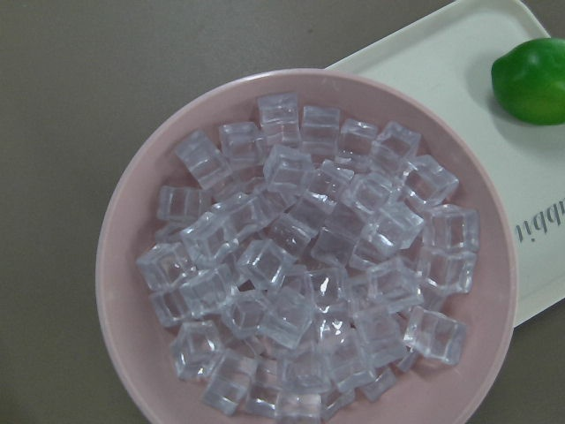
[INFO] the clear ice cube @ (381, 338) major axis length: 3.0 cm
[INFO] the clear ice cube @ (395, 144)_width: 2.1 cm
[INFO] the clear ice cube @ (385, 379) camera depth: 22.5 cm
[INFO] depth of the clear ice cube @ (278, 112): 22.9 cm
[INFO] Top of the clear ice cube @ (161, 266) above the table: 7.2 cm
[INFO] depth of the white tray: 31.6 cm
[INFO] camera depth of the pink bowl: 21.0 cm
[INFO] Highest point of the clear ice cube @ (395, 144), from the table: 8.1 cm
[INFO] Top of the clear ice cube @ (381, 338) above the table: 6.0 cm
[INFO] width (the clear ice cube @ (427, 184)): 2.5 cm
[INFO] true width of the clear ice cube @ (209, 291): 2.8 cm
